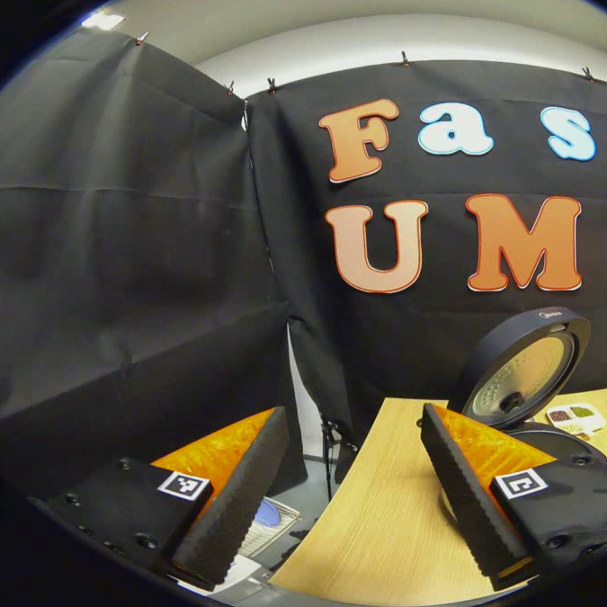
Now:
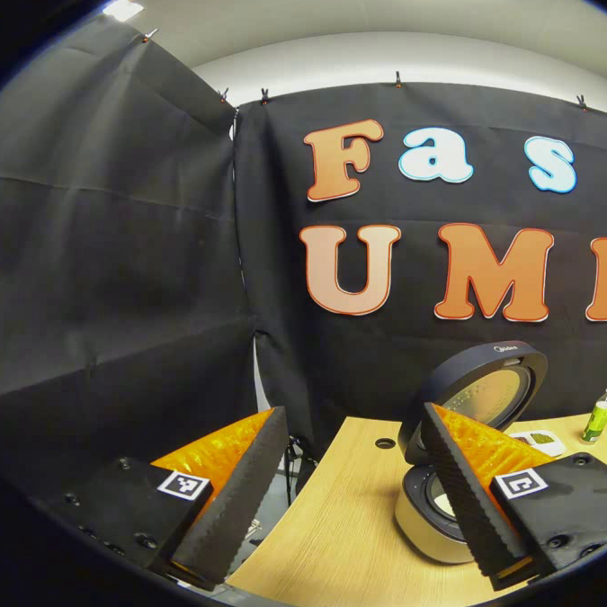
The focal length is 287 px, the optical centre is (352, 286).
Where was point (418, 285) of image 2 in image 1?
[450, 259]
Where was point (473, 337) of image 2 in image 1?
[509, 309]
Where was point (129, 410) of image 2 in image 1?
[167, 406]
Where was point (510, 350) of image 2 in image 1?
[554, 316]
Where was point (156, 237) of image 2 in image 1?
[181, 230]
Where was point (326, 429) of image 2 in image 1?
[365, 412]
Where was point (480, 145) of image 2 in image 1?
[497, 117]
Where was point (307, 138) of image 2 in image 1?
[322, 122]
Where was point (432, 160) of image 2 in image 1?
[450, 134]
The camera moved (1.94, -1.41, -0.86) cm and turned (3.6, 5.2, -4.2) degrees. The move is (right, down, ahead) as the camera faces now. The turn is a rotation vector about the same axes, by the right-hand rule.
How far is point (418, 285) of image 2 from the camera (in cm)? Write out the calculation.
Match in image 1: (450, 259)
Lens distortion: small
With the camera's turn undone = (450, 259) rotated by (-3.6, -5.2, 4.2) degrees = (422, 284)
Parallax in x = 422 - 418 = 4 px, too small to triangulate
Estimated depth ≈ 82.0 cm
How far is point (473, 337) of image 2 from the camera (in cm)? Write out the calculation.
Match in image 1: (509, 309)
Lens distortion: too large to triangulate
Estimated depth ≈ 78.8 cm
